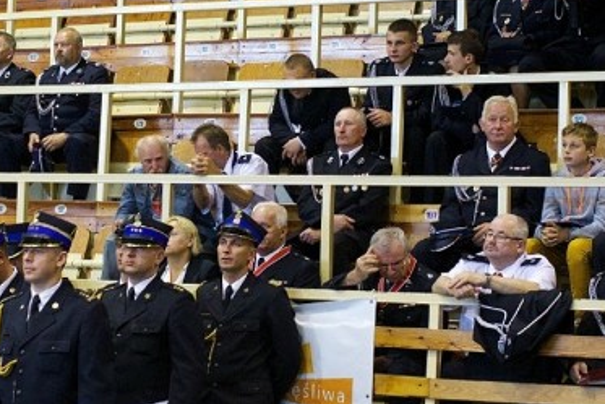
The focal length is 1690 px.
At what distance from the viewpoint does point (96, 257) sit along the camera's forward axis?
8952mm

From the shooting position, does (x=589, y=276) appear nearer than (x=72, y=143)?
Yes

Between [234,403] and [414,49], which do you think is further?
[414,49]

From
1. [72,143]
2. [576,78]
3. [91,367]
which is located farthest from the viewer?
[72,143]

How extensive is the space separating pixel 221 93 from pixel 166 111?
100 cm

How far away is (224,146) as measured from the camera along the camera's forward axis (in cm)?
849

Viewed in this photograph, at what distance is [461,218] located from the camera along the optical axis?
798 cm

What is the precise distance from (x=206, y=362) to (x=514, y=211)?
175 centimetres

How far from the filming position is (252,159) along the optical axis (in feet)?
29.0

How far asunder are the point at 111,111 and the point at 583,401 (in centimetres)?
381

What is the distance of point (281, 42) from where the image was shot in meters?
11.0

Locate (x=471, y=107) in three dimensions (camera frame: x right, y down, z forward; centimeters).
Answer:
(87, -49, 887)

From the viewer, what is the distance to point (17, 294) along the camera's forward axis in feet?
23.4

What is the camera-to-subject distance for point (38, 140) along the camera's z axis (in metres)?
9.95

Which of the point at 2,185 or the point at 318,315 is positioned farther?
the point at 2,185

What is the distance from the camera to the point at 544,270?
721cm

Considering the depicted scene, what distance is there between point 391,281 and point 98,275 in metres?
2.01

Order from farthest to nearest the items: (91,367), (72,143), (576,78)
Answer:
(72,143), (576,78), (91,367)

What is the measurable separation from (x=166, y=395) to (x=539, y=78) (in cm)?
247

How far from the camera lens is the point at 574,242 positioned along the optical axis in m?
7.63

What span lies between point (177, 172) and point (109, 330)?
6.40 feet

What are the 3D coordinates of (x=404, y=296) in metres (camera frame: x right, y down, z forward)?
(0.44, 0.40, 7.36)

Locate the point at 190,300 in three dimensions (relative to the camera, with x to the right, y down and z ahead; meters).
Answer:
(-0.47, 0.42, 7.17)
